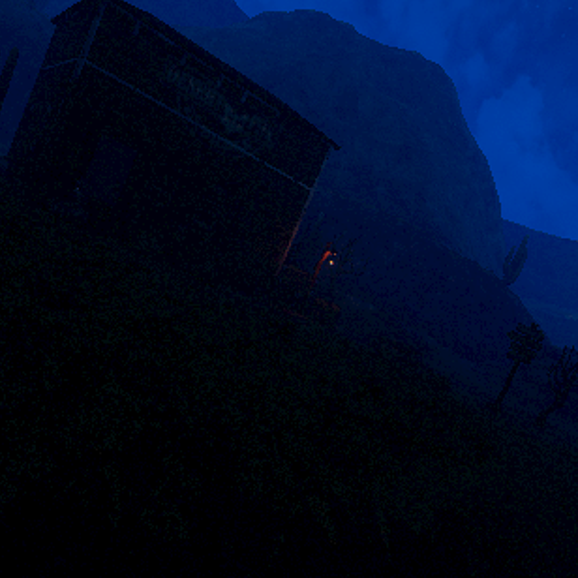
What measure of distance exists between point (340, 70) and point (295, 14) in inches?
586

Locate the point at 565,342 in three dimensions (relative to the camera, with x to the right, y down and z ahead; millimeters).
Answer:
(33611, 6582, 70040)

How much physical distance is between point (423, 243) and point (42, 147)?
27673mm

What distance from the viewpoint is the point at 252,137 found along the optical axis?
24.5m

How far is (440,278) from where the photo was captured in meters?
41.0

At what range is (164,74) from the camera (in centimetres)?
2237

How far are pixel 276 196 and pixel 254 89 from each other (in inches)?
163

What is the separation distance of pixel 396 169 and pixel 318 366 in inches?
1665

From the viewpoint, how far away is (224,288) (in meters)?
21.7

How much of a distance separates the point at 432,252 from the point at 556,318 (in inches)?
1706

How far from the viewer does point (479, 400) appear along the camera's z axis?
2239 cm

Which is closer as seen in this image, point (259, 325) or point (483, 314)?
point (259, 325)

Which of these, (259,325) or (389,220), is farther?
(389,220)

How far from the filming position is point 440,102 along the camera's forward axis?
70399 millimetres

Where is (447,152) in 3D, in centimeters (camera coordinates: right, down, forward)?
(1660, -1375, 6266)

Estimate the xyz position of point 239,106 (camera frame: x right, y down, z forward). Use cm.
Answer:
(-177, -684, 2395)

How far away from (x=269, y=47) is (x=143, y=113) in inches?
1815

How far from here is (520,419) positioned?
73.1 ft

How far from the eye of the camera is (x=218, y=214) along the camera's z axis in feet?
80.3

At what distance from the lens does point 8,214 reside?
610 inches
